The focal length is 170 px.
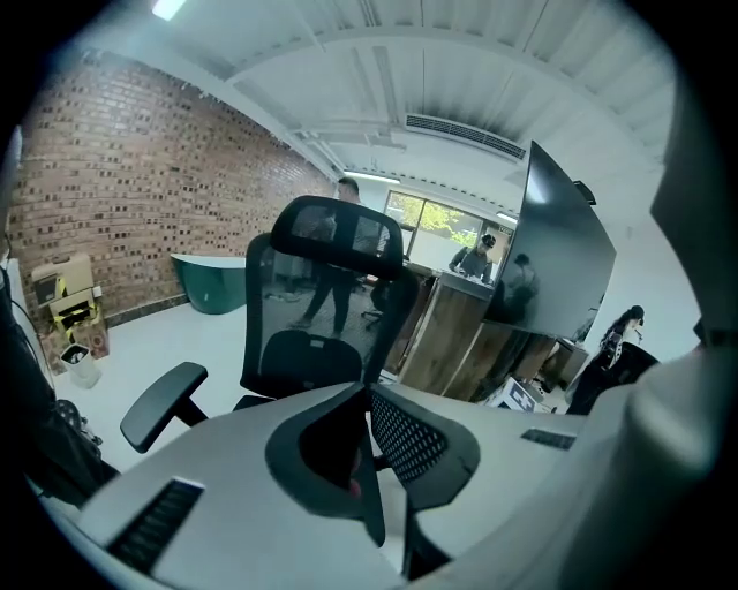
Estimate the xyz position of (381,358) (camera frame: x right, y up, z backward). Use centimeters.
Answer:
(3.5, -21.2, -52.5)

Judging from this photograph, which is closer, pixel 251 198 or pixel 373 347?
pixel 373 347

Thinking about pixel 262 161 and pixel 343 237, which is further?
pixel 262 161

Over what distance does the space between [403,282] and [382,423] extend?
42.6 centimetres

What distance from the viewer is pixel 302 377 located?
48.9cm

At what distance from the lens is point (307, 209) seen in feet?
1.372

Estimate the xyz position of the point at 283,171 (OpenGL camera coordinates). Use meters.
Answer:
(-1.384, 1.928, -2.276)

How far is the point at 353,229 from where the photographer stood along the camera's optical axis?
1.467 feet

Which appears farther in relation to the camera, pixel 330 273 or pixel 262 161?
pixel 262 161

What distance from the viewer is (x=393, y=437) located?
7.5cm

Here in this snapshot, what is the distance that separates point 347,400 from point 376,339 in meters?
0.445

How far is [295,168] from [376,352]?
3318mm

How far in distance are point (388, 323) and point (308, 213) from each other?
382 millimetres

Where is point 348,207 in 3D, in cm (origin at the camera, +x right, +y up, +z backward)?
(-5.7, 22.5, -43.8)

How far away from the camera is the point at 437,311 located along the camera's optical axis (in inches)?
40.35

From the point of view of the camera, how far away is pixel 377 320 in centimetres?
51.2

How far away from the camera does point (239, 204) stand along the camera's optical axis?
182.1 centimetres

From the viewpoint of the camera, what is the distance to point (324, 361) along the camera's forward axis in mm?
497

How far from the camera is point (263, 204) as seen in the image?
2.200m

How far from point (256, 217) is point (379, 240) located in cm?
259.0

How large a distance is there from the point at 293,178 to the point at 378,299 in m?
3.169
